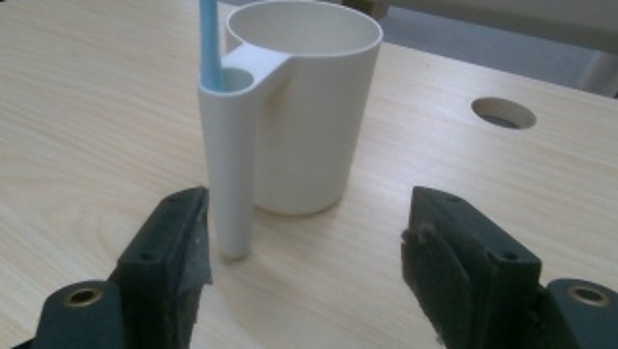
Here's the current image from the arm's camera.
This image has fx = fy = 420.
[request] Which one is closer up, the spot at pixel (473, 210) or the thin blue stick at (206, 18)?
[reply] The spot at pixel (473, 210)
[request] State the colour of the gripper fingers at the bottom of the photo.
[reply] Black
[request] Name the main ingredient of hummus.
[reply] Chickpeas
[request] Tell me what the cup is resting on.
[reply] A table with a wood-grain surface
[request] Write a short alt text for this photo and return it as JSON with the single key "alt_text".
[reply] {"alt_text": "A cup with a narrow side holder stands on a wood-grain table between two dark gripper fingers."}
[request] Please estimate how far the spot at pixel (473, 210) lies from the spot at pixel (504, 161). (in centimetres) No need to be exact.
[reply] Approx. 24 cm
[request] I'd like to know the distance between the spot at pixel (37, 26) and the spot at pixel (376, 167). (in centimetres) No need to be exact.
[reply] Approx. 38 cm
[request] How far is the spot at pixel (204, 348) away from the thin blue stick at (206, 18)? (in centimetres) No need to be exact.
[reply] Approx. 13 cm
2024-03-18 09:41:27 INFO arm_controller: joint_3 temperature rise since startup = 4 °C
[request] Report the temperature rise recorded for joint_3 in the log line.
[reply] The recorded temperature rise for joint_3 was 4 °C.
